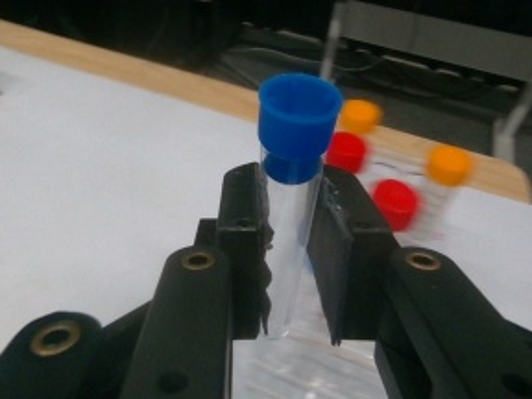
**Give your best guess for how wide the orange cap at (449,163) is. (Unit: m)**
0.018 m

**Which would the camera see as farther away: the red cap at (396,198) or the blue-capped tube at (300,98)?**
The red cap

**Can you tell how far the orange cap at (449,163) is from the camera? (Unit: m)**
0.188 m

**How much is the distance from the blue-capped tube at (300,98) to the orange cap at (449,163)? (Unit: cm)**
14.8 cm

